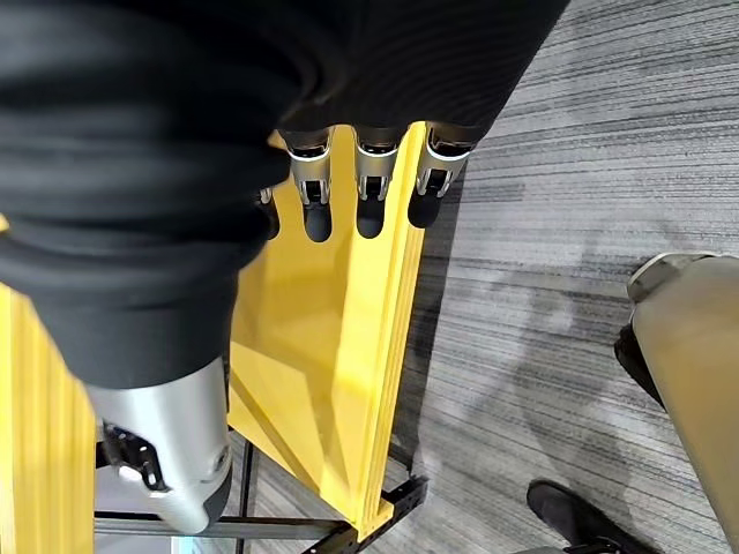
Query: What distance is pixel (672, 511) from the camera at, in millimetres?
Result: 446 mm
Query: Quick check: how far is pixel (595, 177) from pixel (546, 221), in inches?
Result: 3.1 in
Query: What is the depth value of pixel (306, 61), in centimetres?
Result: 5.6 cm
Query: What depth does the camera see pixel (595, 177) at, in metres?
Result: 0.492 m
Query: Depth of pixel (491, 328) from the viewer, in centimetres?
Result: 57.8 cm
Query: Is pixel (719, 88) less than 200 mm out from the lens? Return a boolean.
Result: false
